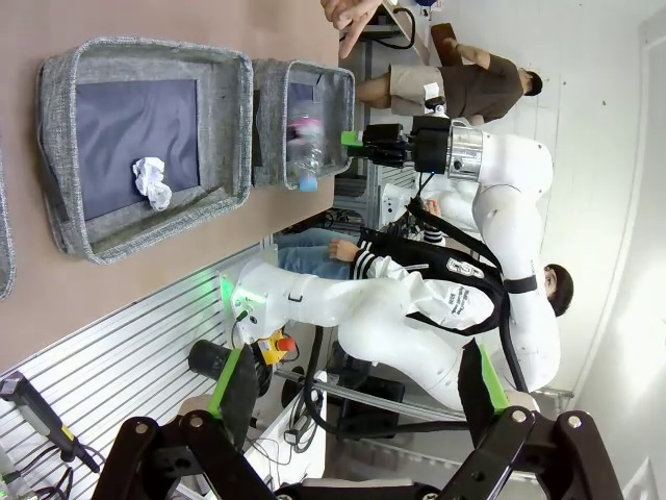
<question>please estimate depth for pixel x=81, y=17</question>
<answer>approximately 288 millimeters</answer>
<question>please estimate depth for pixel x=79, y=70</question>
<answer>approximately 301 millimeters</answer>
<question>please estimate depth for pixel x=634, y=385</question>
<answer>approximately 2147 millimeters</answer>
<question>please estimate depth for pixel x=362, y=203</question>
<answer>approximately 1960 millimeters</answer>
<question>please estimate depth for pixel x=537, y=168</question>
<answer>approximately 559 millimeters</answer>
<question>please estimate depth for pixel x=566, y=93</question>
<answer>approximately 2540 millimeters</answer>
